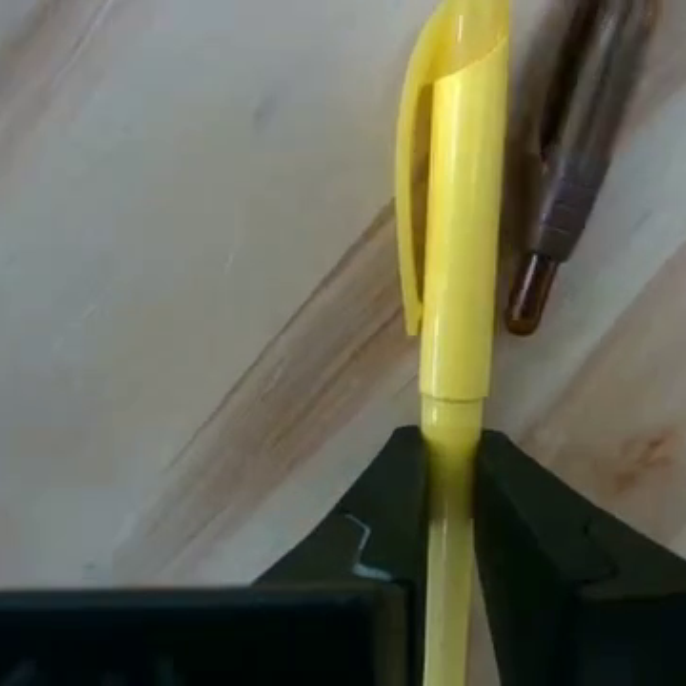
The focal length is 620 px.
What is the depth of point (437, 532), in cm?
9.6
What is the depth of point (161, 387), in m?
0.103
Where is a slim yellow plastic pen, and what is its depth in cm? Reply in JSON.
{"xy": [460, 56], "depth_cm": 8.6}
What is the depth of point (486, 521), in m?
0.091
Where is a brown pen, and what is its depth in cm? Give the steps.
Position in the image: (574, 180)
Opposite edges: (532, 150), (604, 173)
Span in the image = √((604 - 532)² + (173 - 150)²) = 76 px
Actual span ≈ 1.2 cm
Distance = focal length · actual span / span in the image = 620 · 1.2 / 76 = 9.8 cm
